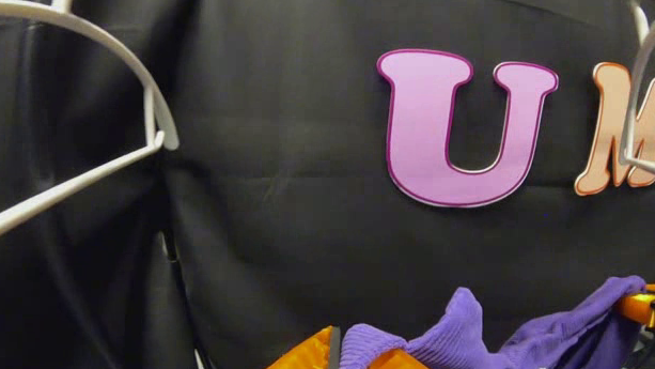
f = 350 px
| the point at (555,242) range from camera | 57 cm |
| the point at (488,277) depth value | 59 cm |
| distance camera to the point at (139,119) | 41 cm |
